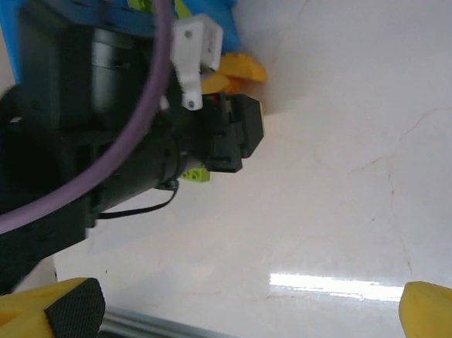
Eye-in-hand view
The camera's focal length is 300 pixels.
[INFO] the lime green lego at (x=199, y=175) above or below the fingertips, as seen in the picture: above
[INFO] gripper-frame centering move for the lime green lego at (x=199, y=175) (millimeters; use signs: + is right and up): (-64, -93)
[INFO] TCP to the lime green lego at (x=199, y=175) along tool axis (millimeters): 287
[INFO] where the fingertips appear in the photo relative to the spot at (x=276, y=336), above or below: above
